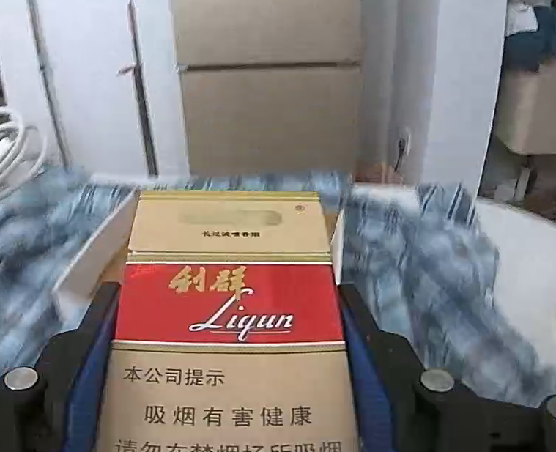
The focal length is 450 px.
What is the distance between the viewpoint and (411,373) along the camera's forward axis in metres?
0.084

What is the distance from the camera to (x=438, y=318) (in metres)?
0.362

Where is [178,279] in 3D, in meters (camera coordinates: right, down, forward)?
(-0.024, 0.013, 0.109)

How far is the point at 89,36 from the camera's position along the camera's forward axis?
1586 mm

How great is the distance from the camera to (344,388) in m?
0.092

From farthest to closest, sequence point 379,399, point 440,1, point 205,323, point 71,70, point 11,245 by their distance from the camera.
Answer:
1. point 71,70
2. point 440,1
3. point 11,245
4. point 205,323
5. point 379,399

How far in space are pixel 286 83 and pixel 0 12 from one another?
1.325 metres

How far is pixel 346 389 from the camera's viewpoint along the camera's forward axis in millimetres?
92

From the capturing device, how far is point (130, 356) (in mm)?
93

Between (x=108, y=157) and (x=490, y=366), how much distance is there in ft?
6.229

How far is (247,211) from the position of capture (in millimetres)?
126

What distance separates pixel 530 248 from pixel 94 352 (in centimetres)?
53.1

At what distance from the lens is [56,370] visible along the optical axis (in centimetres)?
7.6

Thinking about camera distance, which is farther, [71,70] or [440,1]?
[71,70]

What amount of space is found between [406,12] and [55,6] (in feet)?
4.558

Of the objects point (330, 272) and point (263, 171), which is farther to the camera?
point (263, 171)

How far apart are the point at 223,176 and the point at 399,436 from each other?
1.351 m

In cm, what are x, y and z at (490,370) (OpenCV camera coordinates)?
(16.1, 11.1, 30.0)

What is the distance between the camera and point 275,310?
4.09 inches

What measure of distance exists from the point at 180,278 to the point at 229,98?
3.948ft

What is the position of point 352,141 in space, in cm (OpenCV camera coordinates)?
(22.8, -25.2, 133.0)

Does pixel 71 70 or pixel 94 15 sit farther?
pixel 71 70

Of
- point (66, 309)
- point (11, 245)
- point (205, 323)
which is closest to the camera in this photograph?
point (205, 323)
